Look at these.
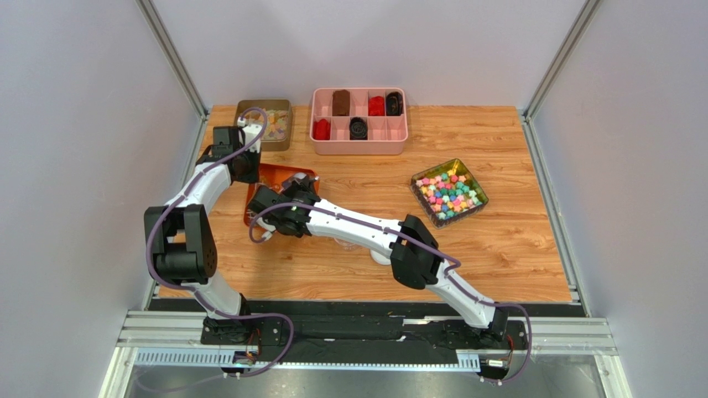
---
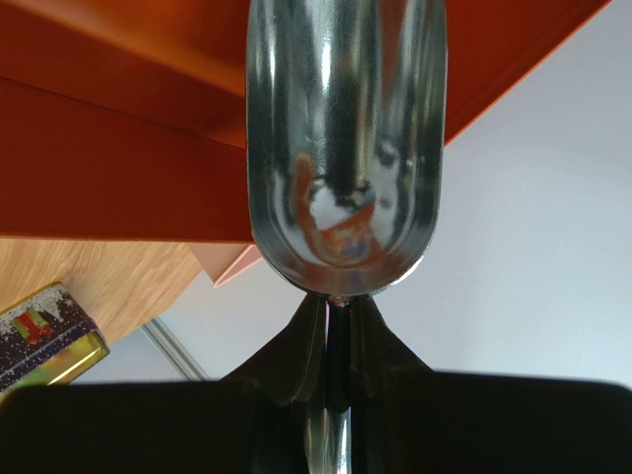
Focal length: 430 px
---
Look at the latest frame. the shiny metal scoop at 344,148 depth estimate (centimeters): 11
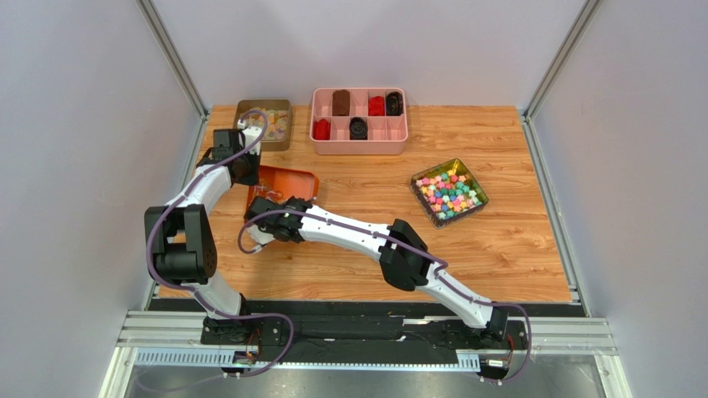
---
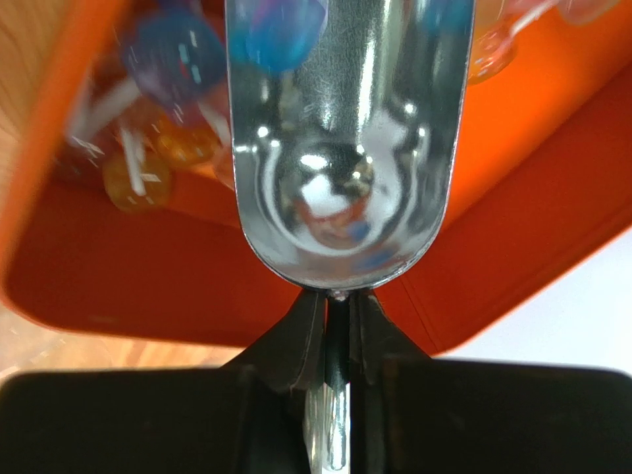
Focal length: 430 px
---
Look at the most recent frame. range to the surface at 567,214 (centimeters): 19
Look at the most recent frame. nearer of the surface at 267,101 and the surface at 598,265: surface at 267,101
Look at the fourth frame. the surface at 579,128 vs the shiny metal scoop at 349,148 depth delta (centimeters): 8
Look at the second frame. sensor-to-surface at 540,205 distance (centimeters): 49
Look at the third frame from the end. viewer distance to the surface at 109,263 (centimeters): 44
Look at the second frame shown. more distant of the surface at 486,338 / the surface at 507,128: surface at 486,338
